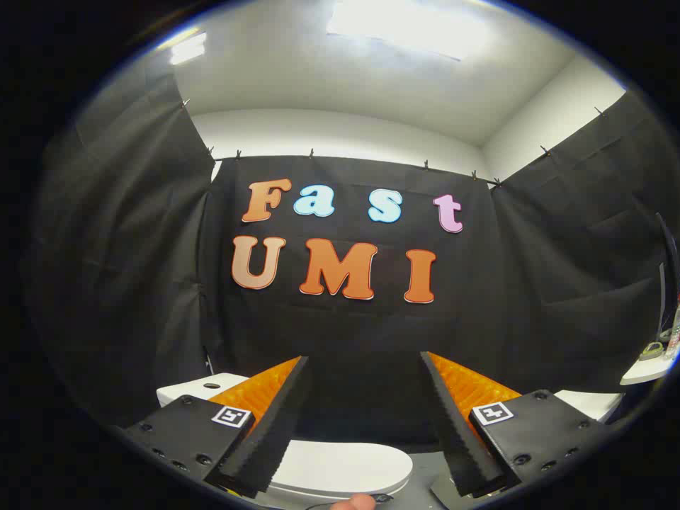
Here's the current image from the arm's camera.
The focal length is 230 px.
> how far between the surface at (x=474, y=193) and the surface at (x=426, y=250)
They're about 28.7 inches apart.
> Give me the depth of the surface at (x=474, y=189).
The depth is 58.9 inches.
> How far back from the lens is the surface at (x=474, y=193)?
Depth: 58.3 inches.
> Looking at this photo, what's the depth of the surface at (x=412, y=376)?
Roughly 43.0 inches.
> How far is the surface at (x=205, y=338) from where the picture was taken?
Its depth is about 47.0 inches.
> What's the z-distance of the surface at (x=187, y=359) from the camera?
Roughly 41.0 inches from the viewpoint.
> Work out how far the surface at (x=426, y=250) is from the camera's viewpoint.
The camera is 51.9 inches from the surface at (x=426, y=250).
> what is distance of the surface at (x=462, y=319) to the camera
Its depth is about 46.5 inches.
